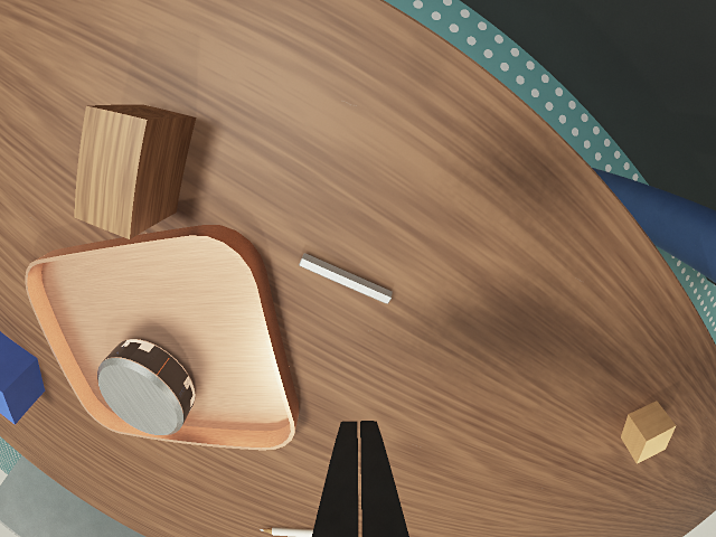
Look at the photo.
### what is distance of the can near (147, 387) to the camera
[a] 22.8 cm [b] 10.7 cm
[a] 22.8 cm

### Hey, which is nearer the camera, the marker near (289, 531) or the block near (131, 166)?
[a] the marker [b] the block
[b] the block

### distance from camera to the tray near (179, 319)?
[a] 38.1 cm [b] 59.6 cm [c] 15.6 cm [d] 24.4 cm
[d] 24.4 cm

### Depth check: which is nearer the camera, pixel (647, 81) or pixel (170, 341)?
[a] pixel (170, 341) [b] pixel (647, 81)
[a] pixel (170, 341)

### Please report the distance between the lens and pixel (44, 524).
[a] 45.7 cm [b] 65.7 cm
[b] 65.7 cm

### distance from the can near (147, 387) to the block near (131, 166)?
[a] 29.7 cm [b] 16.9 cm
[b] 16.9 cm

